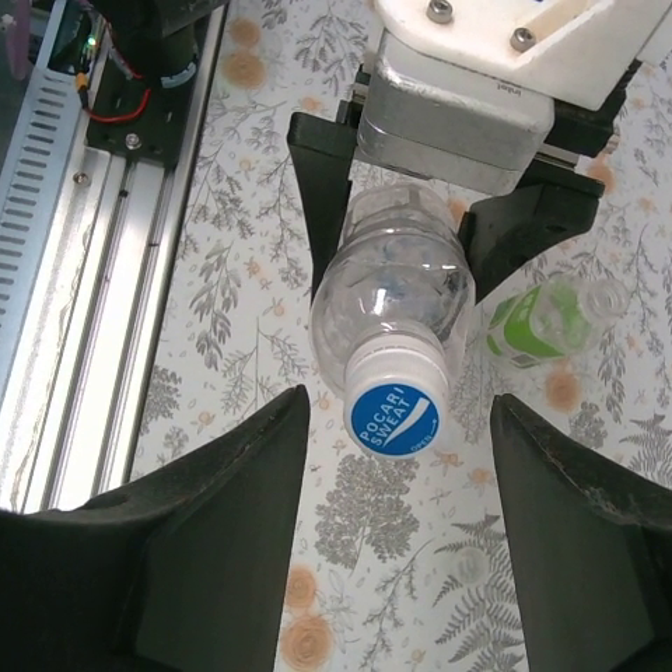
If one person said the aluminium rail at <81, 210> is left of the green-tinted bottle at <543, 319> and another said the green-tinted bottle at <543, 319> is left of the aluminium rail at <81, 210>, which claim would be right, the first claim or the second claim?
the first claim
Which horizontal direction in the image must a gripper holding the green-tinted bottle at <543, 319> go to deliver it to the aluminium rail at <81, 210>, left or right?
left
